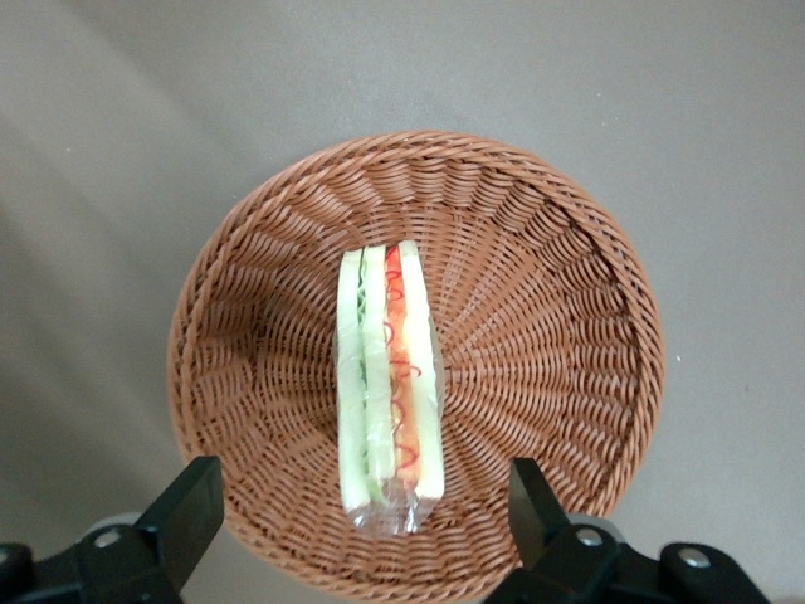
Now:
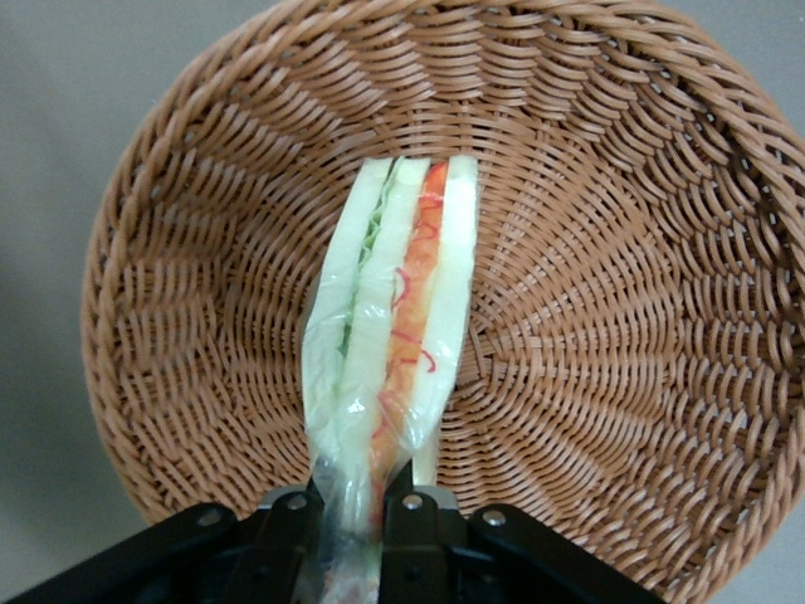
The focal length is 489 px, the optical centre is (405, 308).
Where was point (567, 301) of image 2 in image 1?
[493, 322]
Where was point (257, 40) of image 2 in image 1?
[272, 193]
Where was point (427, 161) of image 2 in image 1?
[384, 246]
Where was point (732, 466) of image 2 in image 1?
[616, 412]
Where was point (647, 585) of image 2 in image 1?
[578, 504]
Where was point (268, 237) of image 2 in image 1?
[283, 311]
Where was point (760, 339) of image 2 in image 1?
[614, 327]
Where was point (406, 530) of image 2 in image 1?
on the gripper
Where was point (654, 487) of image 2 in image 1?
[575, 438]
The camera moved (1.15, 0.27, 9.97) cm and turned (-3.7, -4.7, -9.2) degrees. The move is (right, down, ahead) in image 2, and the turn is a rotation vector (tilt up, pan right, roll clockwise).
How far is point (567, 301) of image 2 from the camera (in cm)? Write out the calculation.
Same point in image 1: (493, 322)
Lens distortion: small
Corrected for the turn = (493, 322) rotated by (3.7, 4.7, 9.2) degrees = (534, 308)
Parallax in x = 534 - 567 = -33 px
Pixels from centre = 534 - 405 = 129 px
Depth = (focal length * move right - pixels from centre * move ahead) / parallax = (489 * 1.15 - 129 * 9.97) / (-33) = (562.35 - 1286.13) / (-33) = -723.78 / (-33) = 21.9 cm
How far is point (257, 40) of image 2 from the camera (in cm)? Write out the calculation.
Same point in image 1: (272, 193)
Lens distortion: small
Corrected for the turn = (272, 193) rotated by (3.7, 4.7, 9.2) degrees = (335, 145)
Parallax in y = 145 - 40 = 105 px
Pixels from centre = 145 - 308 = -163 px
Depth = (focal length * move down - pixels from centre * move ahead) / parallax = (489 * 0.27 - (-163) * 9.97) / 105 = (132.03 - (-1625.11)) / 105 = 1757.14 / 105 = 16.7 cm
